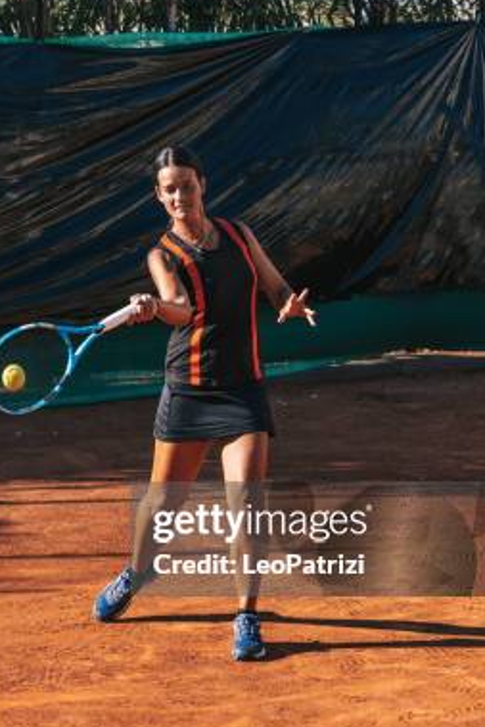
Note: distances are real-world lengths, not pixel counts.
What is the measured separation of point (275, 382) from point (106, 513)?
409 centimetres

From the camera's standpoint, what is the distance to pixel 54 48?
12423 millimetres

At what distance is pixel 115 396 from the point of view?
13057 millimetres

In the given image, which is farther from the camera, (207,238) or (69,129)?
(69,129)

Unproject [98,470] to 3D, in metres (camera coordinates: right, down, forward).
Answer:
(-0.78, 0.58, 10.93)

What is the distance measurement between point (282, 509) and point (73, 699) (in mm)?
3204

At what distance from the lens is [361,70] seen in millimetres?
13748

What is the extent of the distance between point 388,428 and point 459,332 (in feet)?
8.06

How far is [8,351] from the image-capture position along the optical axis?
1242 centimetres

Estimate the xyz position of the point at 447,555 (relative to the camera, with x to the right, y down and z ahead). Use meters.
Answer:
(0.91, 0.85, 9.00)

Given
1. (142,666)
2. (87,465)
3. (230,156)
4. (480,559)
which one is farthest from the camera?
(230,156)

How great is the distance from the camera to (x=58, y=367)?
1254cm

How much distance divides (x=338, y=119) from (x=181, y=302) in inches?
258

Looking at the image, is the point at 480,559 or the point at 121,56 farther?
the point at 121,56

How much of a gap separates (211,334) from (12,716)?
1641 mm

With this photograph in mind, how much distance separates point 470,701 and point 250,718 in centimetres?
78

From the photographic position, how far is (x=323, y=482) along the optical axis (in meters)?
10.6

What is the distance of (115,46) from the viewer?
41.7 ft

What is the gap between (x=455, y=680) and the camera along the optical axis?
23.2ft

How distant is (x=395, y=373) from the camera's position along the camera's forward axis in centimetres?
1428

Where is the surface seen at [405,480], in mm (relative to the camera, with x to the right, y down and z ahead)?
(859, 616, 10681)

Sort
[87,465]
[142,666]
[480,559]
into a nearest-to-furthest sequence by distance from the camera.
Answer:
[142,666] → [480,559] → [87,465]
